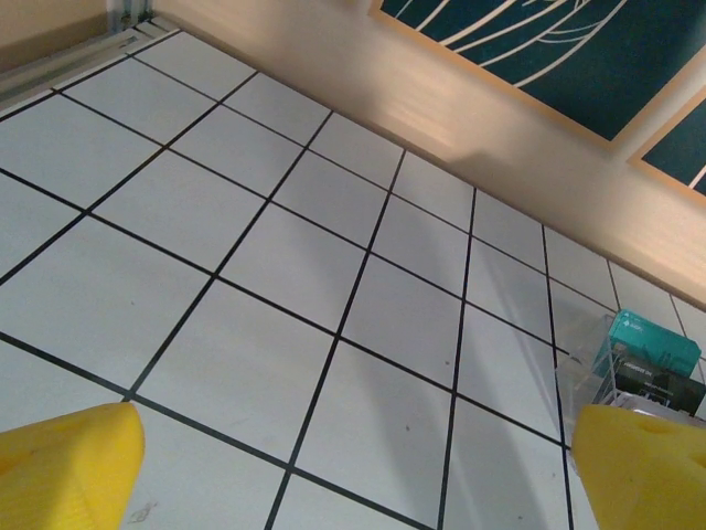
By my estimate, point (624, 216) is 0.560 m from the camera.
Point (420, 328) appears at a camera distance of 0.360 m.
For point (34, 488) versus point (648, 170), closer to the camera is point (34, 488).
Checking point (644, 480) against point (635, 190), the one with less depth is point (644, 480).
Point (686, 362) lies at roughly 0.369 m from the camera.
